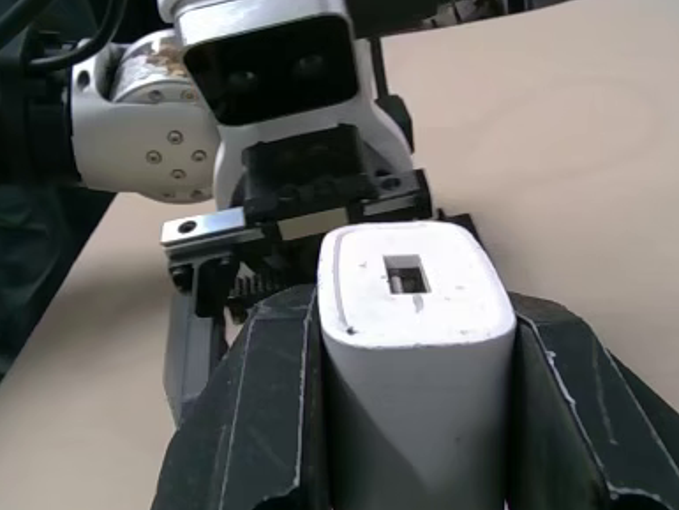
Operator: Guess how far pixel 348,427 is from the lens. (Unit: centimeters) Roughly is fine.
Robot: 8 centimeters
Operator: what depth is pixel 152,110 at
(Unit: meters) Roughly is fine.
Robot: 0.27 meters
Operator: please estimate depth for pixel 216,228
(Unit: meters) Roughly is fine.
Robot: 0.19 meters
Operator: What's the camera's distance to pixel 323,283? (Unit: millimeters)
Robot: 84 millimeters
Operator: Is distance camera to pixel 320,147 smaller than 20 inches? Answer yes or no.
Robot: yes
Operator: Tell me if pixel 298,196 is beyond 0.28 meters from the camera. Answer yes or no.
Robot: no
